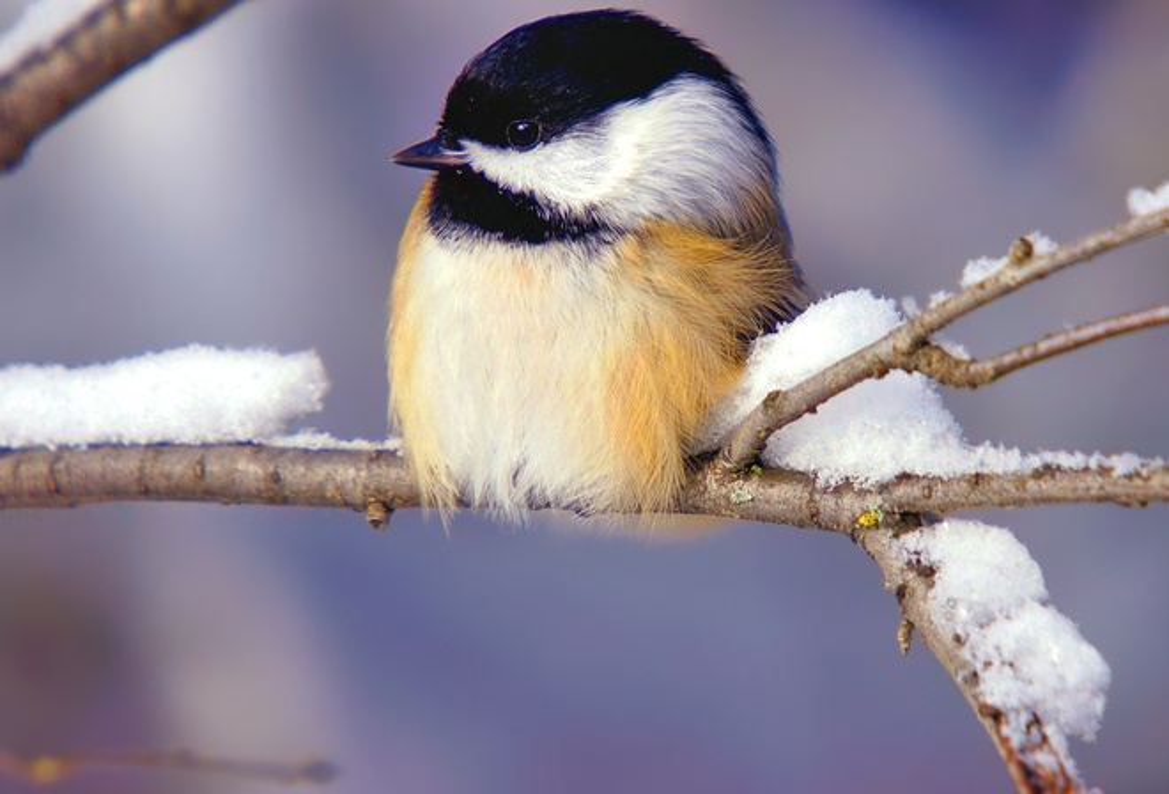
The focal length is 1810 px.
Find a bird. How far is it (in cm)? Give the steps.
Location: (581, 268)
Edge pixels: (510, 516), (656, 20)
Size in pixels = sqrt((656 - 510)**2 + (516 - 20)**2) = 517 px
Actual size ~ 6.4 cm
Distance from the camera = focal length * actual size / size in pixels = 1810 * 6.4 / 517 = 22.4 cm
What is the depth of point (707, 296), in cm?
21.8
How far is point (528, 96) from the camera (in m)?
0.225
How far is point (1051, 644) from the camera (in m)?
0.173
